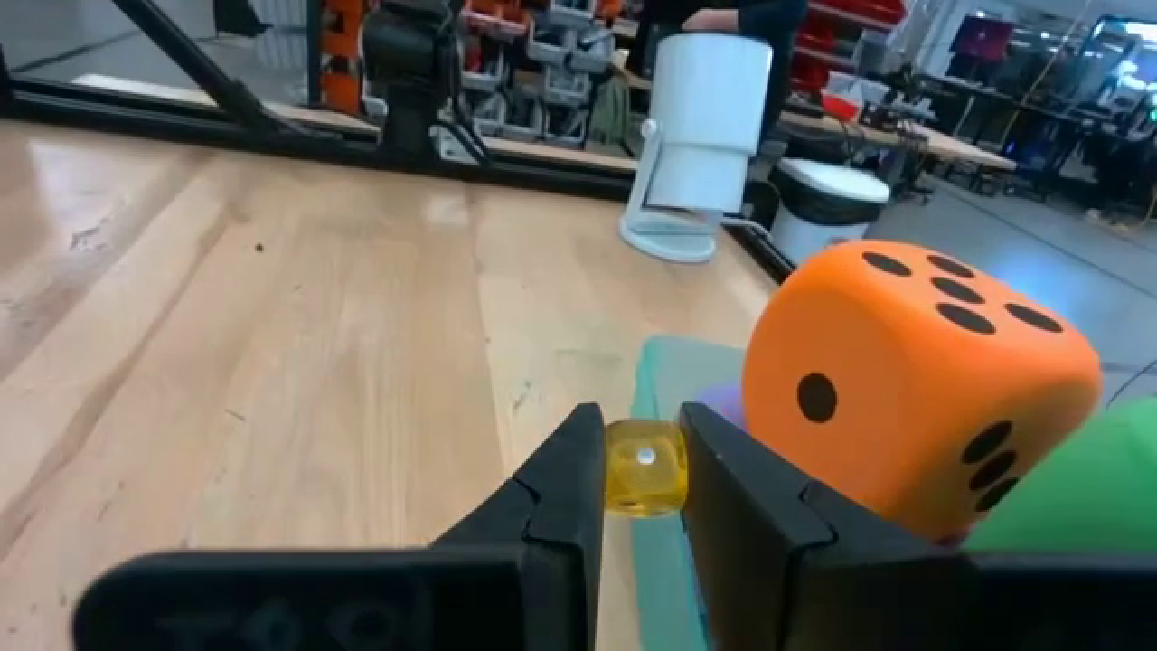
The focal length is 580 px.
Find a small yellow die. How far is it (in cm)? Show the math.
Pixel: (642, 469)
Edge pixels: (646, 420), (646, 516)
Size in pixels = 516 - 420 = 96 px
Physical size ~ 1.6 cm
Distance = focal length * physical size / size in pixels = 580 * 1.6 / 96 = 9.7 cm
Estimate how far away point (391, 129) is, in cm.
59.7
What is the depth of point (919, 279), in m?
0.190
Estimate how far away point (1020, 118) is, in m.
4.698
